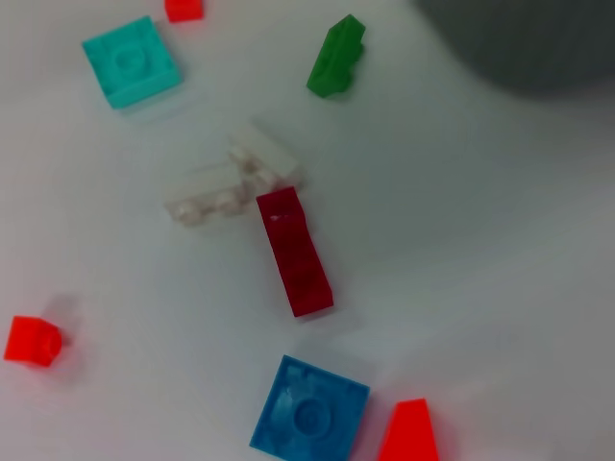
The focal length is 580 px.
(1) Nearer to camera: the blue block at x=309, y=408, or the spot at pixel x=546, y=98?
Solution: the blue block at x=309, y=408
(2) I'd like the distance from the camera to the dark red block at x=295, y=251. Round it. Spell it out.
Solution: nine inches
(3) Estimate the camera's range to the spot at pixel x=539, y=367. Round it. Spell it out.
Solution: eight inches
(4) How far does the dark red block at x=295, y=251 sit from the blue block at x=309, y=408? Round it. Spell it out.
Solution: two inches
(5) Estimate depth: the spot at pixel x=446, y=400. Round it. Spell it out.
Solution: eight inches
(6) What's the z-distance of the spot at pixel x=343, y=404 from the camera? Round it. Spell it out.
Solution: eight inches
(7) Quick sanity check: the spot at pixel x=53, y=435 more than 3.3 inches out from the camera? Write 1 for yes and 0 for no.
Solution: 1
